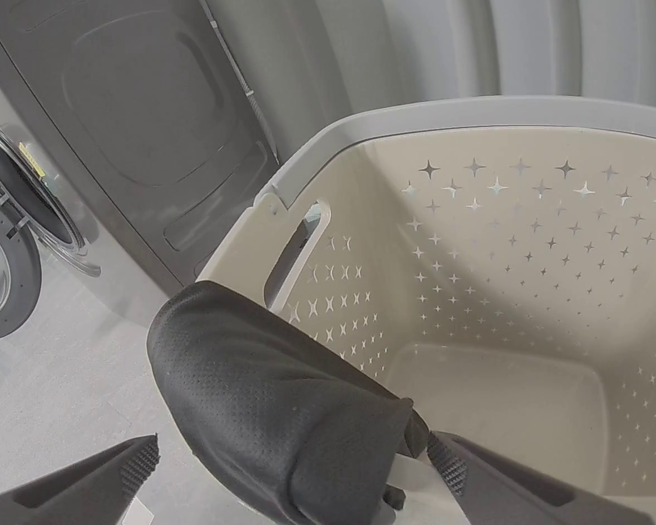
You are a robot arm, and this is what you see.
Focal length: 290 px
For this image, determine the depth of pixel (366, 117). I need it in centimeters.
24.6cm
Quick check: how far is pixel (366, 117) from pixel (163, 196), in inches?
12.1in
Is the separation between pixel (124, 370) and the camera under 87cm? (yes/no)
Yes
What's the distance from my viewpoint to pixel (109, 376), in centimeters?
60.3cm
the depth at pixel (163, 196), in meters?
0.380m
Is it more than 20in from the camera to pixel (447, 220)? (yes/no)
No
